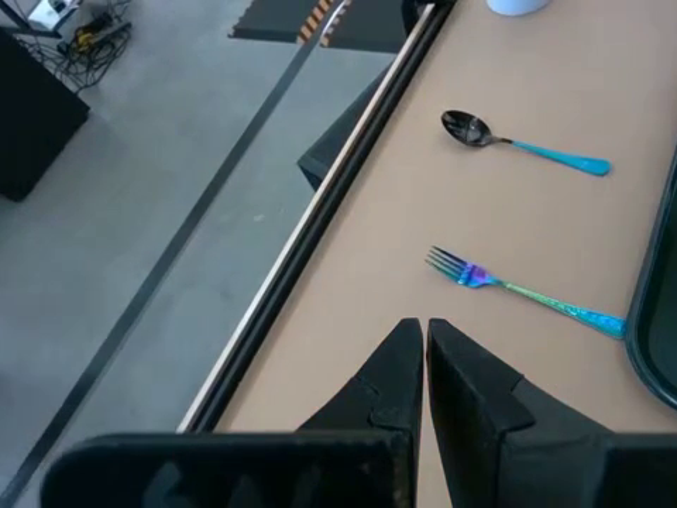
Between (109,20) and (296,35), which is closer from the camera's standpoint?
(296,35)

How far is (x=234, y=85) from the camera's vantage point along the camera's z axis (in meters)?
2.323

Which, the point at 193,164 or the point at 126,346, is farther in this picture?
the point at 193,164

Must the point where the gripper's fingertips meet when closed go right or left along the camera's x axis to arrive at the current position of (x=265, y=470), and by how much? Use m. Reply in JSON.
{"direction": "left", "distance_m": 0.026}

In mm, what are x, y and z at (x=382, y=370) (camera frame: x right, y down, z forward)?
(7, 19, 75)

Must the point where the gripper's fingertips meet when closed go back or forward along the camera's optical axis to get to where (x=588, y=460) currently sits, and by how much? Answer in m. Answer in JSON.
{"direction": "back", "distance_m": 0.072}

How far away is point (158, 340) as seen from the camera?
172.4 cm

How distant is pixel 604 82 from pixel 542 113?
8.5cm

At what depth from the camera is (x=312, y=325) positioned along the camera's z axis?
1.714 feet

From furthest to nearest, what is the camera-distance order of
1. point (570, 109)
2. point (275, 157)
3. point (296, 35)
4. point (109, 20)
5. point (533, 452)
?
point (109, 20) → point (296, 35) → point (275, 157) → point (570, 109) → point (533, 452)

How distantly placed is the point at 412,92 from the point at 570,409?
62.7cm

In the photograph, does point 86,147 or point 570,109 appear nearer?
point 570,109

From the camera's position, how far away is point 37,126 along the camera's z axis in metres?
2.463

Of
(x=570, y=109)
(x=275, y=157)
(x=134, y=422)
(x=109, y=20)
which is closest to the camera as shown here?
(x=570, y=109)

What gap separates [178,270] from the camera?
1.857 m

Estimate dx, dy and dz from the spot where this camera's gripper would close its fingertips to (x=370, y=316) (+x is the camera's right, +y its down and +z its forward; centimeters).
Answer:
(1.5, 4.9, 39.4)

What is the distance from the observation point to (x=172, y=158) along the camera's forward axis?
2215 millimetres

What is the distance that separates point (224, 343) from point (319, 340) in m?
1.174

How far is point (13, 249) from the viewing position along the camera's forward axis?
7.558ft

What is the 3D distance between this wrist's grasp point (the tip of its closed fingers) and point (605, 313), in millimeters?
383

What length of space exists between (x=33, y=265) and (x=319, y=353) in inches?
85.43

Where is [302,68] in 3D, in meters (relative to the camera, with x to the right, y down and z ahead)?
(-0.166, -0.879, 2.193)

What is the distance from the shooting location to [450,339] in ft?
0.294

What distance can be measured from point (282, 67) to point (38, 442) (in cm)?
184.6

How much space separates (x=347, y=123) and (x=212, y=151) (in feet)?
3.789

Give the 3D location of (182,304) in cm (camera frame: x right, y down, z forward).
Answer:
(-57.9, 18.8, 176.9)

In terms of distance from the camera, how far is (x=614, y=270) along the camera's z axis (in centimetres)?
42.7
